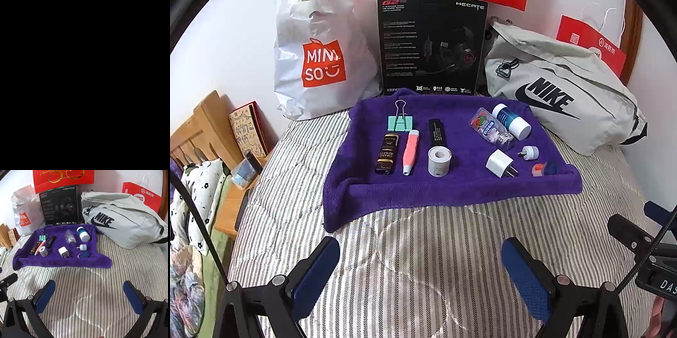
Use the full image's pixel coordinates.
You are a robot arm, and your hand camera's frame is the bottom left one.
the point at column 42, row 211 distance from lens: 383 mm
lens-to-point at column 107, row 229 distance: 302 mm
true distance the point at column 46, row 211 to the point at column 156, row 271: 609 mm
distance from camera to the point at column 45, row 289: 82 mm
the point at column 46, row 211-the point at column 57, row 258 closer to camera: the point at column 57, row 258
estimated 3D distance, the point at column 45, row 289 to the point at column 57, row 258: 159 mm
